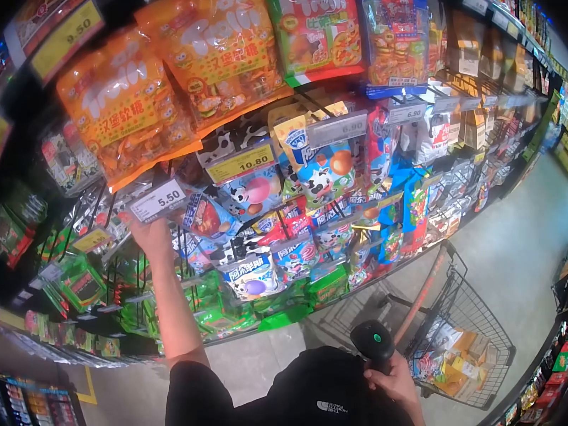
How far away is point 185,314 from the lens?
0.35 m

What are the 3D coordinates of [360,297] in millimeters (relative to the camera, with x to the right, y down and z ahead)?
(512, 553, 1321)

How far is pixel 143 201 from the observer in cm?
27.3

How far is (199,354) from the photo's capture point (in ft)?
1.17

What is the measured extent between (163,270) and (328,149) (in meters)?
0.39

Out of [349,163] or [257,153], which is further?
[349,163]

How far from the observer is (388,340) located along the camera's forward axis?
0.29 meters

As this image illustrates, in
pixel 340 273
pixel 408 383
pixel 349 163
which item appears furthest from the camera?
pixel 340 273

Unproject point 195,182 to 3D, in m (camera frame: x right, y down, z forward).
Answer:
(-0.221, -0.078, 0.513)

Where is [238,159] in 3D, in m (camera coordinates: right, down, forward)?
(-0.062, -0.073, 0.290)

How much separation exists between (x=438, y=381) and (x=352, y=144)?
1009 millimetres

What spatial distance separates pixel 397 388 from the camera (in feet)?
0.80

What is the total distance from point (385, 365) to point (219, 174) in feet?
1.37

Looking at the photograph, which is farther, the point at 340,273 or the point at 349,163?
the point at 340,273

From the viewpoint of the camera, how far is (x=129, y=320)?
0.78m

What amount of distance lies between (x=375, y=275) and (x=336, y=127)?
113.4cm

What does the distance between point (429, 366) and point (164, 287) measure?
3.355 feet

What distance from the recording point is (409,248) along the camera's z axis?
1007 millimetres

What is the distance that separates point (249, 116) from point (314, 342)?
129.7 cm

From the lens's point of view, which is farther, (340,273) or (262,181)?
(340,273)

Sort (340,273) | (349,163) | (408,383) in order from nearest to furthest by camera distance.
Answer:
(408,383), (349,163), (340,273)

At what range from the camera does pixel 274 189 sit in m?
0.50

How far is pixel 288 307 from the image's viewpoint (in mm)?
1076
